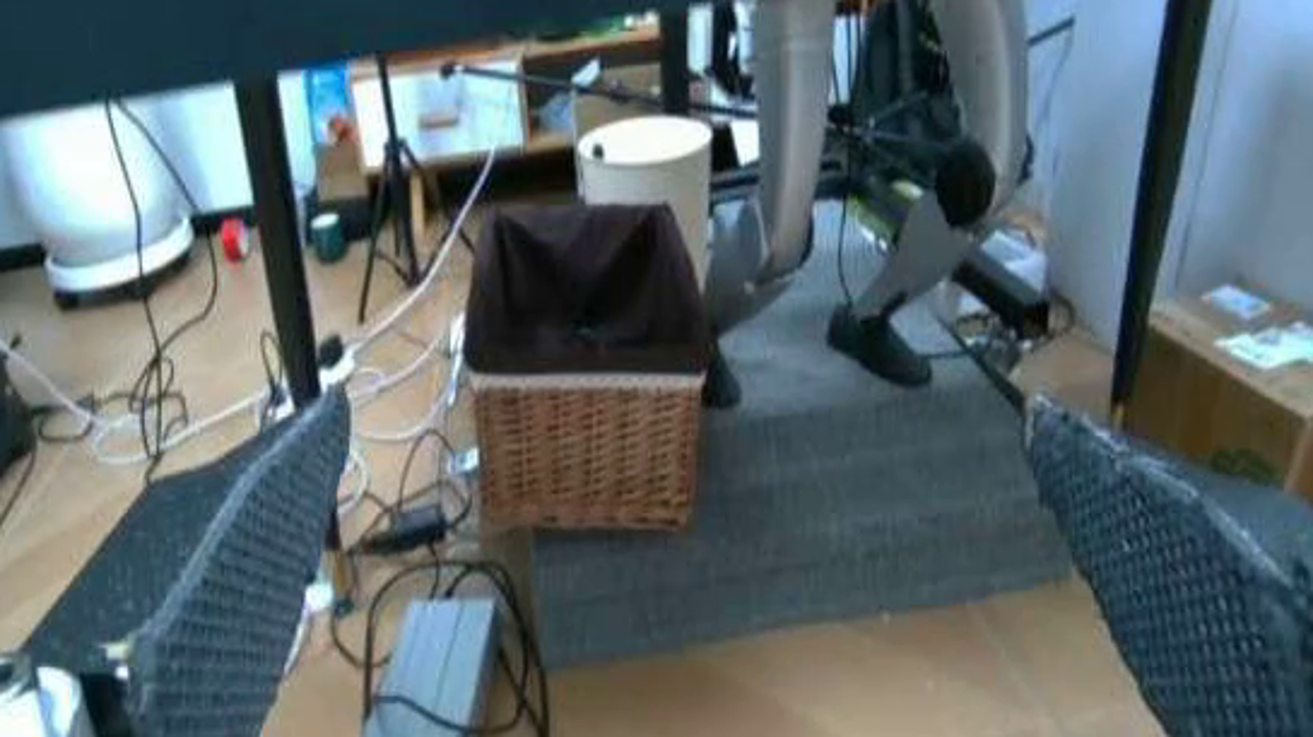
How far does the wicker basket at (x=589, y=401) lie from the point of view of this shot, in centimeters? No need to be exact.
approximately 101 centimeters
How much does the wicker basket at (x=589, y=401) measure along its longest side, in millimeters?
approximately 291 millimeters
